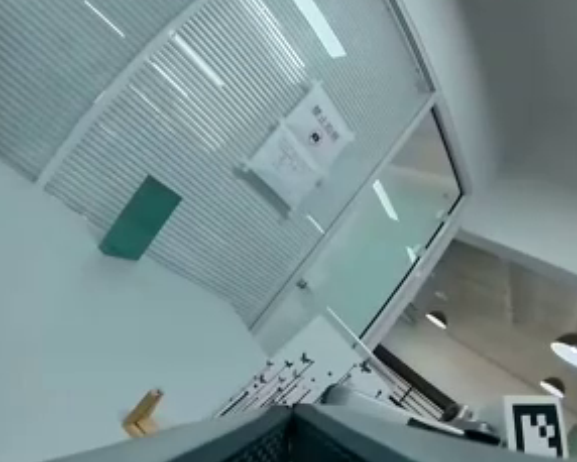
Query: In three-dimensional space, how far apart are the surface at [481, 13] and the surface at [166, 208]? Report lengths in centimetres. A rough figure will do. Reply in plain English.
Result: As the crow flies, the surface at [481, 13] to the surface at [166, 208] is 237cm.
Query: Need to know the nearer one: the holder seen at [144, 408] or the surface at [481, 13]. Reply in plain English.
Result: Between the holder seen at [144, 408] and the surface at [481, 13], the lens is nearest to the holder seen at [144, 408].
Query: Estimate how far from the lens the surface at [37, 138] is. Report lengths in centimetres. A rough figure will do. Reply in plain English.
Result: The image puts the surface at [37, 138] at a depth of 80cm.
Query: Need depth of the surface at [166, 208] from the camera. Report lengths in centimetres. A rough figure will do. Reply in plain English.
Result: In camera coordinates, the surface at [166, 208] has a depth of 93cm.
